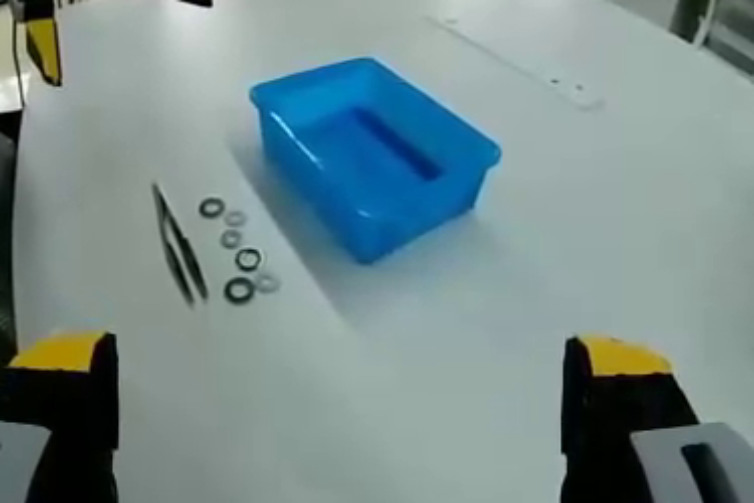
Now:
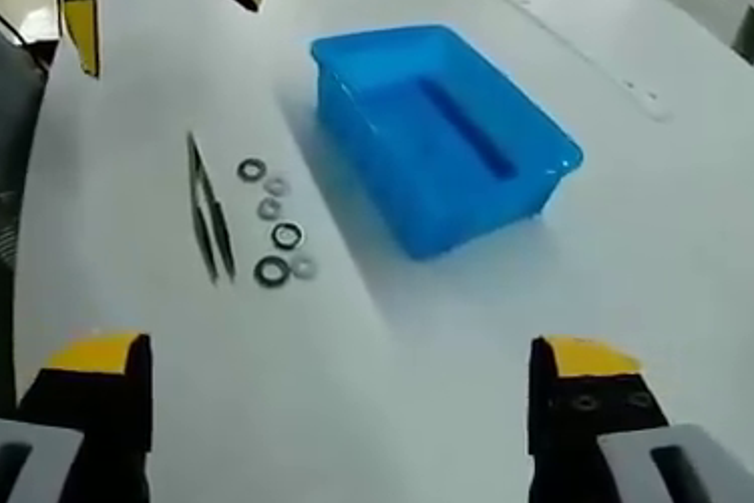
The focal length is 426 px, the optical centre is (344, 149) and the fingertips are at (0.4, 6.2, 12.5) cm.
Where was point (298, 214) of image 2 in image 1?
[256, 239]
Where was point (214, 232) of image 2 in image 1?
[185, 263]
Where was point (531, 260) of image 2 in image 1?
[470, 252]
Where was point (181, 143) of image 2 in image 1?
[147, 192]
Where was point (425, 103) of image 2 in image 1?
[360, 130]
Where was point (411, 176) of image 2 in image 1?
[350, 193]
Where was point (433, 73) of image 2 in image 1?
[365, 103]
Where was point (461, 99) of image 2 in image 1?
[392, 122]
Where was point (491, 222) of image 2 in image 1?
[428, 222]
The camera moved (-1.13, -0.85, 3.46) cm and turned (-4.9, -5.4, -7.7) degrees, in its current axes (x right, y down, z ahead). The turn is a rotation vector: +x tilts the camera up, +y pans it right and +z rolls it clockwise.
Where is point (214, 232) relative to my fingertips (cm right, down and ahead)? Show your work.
In image 1: (185, 263)
Lens distortion: too large to triangulate
Depth ≈ 23.5 cm
Right of the camera ≈ -7.5 cm
Down from the camera ≈ 4.8 cm
Offset = (right, down, depth) − fingertips = (-7.5, 4.8, 23.5) − (0.4, 6.2, 12.5) = (-7.9, -1.4, 11.0) cm
If I closed now, would that point be between the fingertips? no
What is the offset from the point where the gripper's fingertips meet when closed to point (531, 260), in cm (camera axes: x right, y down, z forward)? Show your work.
In image 1: (470, 252)
Lens distortion: too large to triangulate
Depth ≈ 23.6 cm
Right of the camera ≈ 11.4 cm
Down from the camera ≈ 6.7 cm
Offset = (right, down, depth) − fingertips = (11.4, 6.7, 23.6) − (0.4, 6.2, 12.5) = (11.0, 0.5, 11.1) cm
If I closed now, would that point be between the fingertips? no
